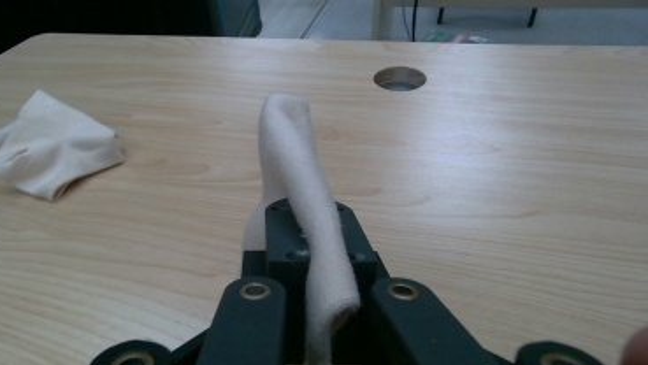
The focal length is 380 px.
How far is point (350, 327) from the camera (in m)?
0.079
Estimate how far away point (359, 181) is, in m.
0.277
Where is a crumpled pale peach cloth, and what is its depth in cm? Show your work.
Location: (48, 146)
Endpoints: (10, 183), (91, 116)
Apparent size = √((91 - 10)² + (183 - 116)²) = 105 px
True size ≈ 8.4 cm
Depth = focal length · true size / apparent size = 380 · 8.4 / 105 = 30.4 cm
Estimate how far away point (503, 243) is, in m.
0.226
